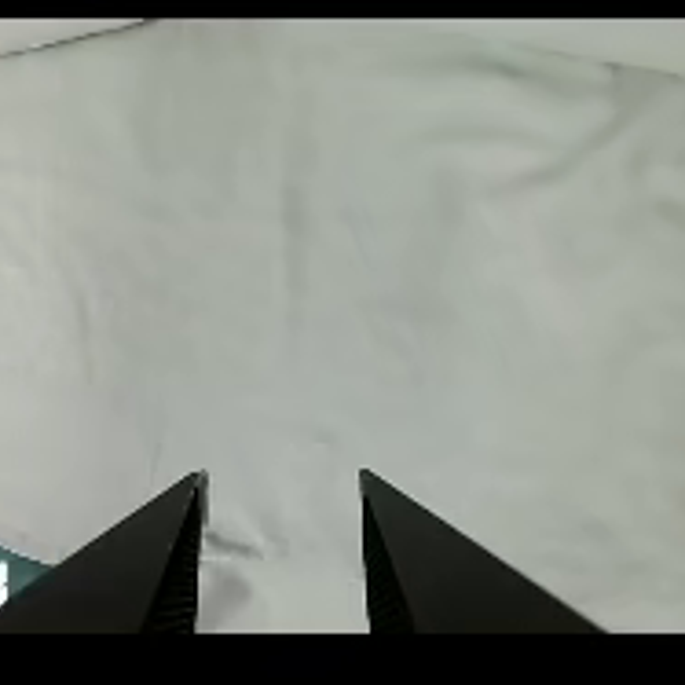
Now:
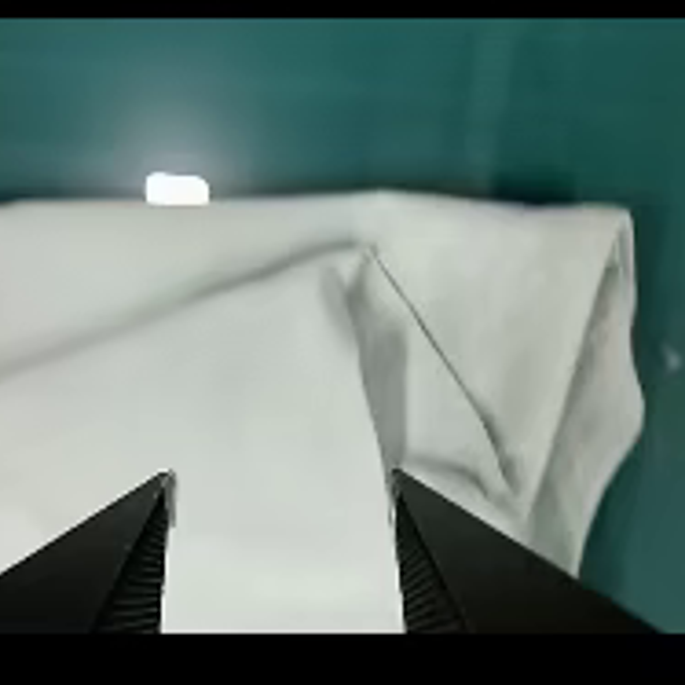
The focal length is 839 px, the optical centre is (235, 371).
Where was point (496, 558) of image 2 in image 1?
on the gripper
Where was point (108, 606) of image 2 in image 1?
on the gripper
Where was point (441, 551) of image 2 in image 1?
on the gripper
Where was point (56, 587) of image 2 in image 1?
on the gripper
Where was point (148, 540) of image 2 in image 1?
on the gripper
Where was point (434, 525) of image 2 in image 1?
on the gripper
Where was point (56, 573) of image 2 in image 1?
on the gripper
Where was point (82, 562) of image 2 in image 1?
on the gripper
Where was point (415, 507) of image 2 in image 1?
on the gripper
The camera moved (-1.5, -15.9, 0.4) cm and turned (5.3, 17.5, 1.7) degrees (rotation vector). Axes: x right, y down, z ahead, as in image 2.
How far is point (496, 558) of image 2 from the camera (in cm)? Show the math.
In image 1: it moves with the camera, so can't triangulate
Estimated depth ≈ 12.9 cm
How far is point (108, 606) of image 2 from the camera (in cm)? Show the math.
In image 1: it moves with the camera, so can't triangulate
Estimated depth ≈ 12.1 cm
